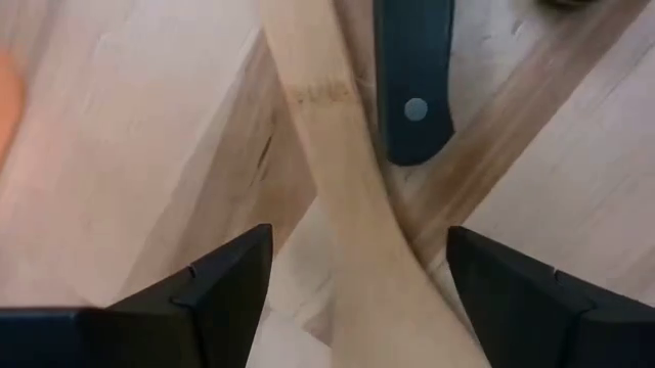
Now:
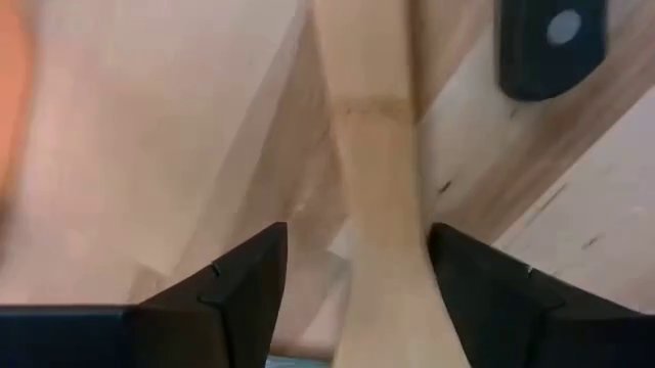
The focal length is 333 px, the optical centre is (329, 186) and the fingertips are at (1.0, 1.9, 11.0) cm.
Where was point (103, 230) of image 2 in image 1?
[52, 258]
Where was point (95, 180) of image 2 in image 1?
[53, 211]
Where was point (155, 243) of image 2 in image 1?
[97, 273]
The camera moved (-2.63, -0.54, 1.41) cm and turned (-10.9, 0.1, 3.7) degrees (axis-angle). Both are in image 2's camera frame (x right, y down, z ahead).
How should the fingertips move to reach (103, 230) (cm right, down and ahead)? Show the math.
In image 1: (52, 258)
Lens distortion: small
Without the rotation = (52, 258) rotated by (10.9, -0.1, -3.7) degrees = (62, 211)
Parallax in x = 62 - 103 = -41 px
Pixels from centre = 62 - 329 = -267 px
Depth = (focal length * move right - pixels from centre * move ahead) / parallax = (333 * (-2.63) - (-267) * 1.41) / (-41) = (-875.79 - (-376.47)) / (-41) = -499.32 / (-41) = 12.2 cm
Right of the camera = (x - centre x) * depth / focal length = (103 - 329) * 12.2 / 333 = -8.3 cm
Down from the camera = (y - centre y) * depth / focal length = (230 - 186) * 12.2 / 333 = 1.6 cm
From the fingertips = (right, down, depth) - fingertips = (-8.3, 1.6, 12.2) - (1.0, 1.9, 11.0) = (-9.3, -0.3, 1.2) cm
Between the fingers? no
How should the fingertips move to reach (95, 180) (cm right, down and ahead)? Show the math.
In image 1: (53, 211)
Lens distortion: small
Without the rotation = (53, 211) rotated by (10.9, -0.1, -3.7) degrees = (52, 165)
Parallax in x = 52 - 95 = -43 px
Pixels from centre = 52 - 329 = -277 px
Depth = (focal length * move right - pixels from centre * move ahead) / parallax = (333 * (-2.63) - (-277) * 1.41) / (-43) = (-875.79 - (-390.57)) / (-43) = -485.22 / (-43) = 11.3 cm
Right of the camera ≈ -8.1 cm
Down from the camera ≈ -0.2 cm
From the fingertips = (right, down, depth) - fingertips = (-8.1, -0.2, 11.3) - (1.0, 1.9, 11.0) = (-9.1, -2.1, 0.3) cm
Between the fingers? no
